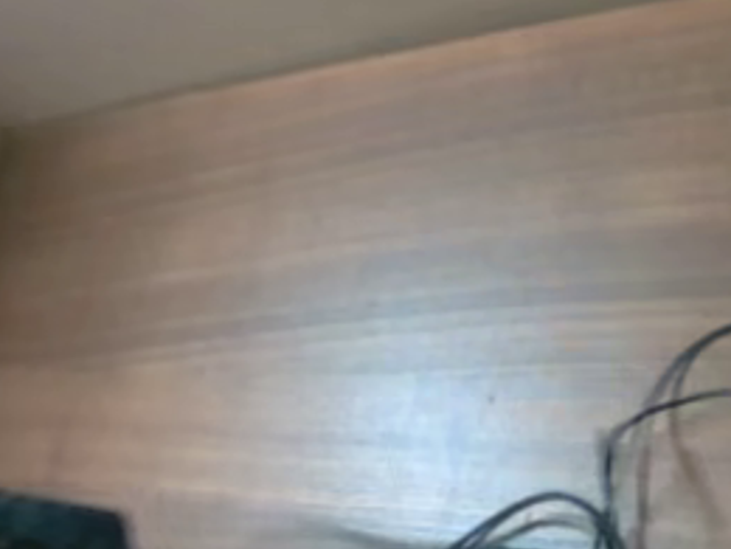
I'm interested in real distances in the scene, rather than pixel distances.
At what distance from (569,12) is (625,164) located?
0.497 ft

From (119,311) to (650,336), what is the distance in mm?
509

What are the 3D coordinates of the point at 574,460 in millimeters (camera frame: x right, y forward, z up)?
(127, 535, -112)

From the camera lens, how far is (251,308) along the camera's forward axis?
767 millimetres

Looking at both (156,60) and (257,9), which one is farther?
(156,60)

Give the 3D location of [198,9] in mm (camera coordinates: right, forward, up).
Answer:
(-130, 819, 216)

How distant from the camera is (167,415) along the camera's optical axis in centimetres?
77.6

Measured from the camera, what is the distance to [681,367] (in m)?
0.518

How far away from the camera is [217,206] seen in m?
0.845

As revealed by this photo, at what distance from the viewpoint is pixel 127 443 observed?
79.0cm

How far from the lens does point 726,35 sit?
59.3 centimetres

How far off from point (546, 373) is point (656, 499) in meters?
0.114

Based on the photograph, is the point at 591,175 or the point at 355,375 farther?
the point at 355,375

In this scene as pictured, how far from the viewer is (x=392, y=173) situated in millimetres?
731

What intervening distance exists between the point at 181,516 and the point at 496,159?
1.180 ft

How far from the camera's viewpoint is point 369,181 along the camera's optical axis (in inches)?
29.25

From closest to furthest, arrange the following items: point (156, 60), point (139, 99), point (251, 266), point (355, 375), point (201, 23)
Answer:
point (355, 375)
point (251, 266)
point (201, 23)
point (156, 60)
point (139, 99)

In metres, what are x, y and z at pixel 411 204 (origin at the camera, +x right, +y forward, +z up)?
(0.038, 0.705, 0.052)

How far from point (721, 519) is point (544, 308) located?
18.7 centimetres

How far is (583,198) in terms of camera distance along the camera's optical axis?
0.611 m

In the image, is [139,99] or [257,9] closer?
[257,9]

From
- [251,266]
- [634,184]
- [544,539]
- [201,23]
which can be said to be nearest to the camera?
[544,539]

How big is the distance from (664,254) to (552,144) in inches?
5.19
